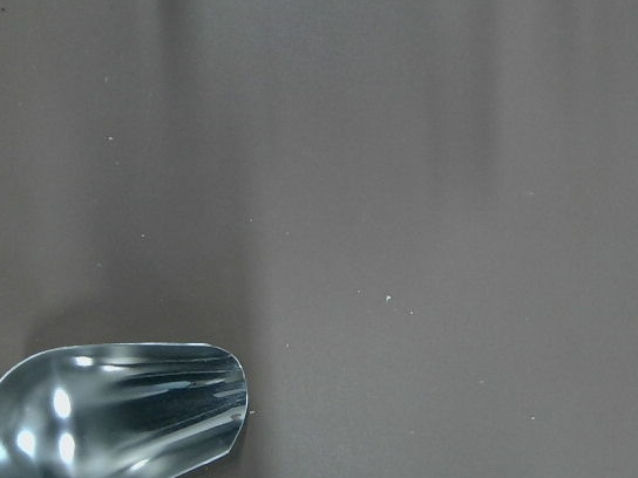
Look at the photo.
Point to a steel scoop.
(119,420)
